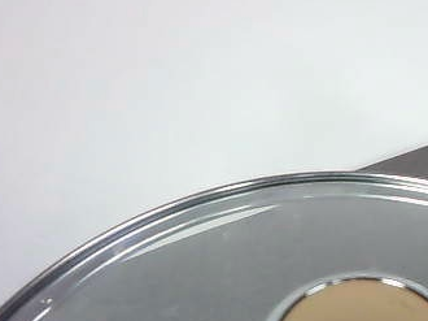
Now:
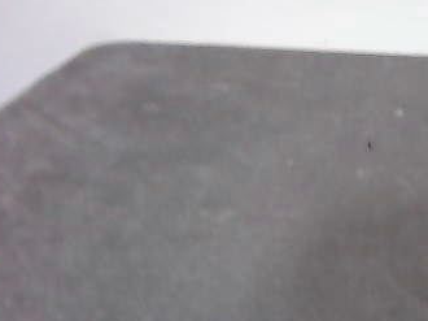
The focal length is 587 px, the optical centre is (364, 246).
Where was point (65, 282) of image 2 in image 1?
out of view
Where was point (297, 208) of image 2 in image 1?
out of view
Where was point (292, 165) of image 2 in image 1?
out of view
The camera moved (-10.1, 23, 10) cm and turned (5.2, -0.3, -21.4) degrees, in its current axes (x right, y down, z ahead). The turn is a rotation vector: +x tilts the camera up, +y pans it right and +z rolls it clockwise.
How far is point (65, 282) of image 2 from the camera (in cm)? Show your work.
In image 1: out of view, so can't triangulate
Depth by eye ~ 33.8 cm
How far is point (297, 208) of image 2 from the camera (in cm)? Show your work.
In image 1: out of view, so can't triangulate
Depth by eye ~ 41.6 cm
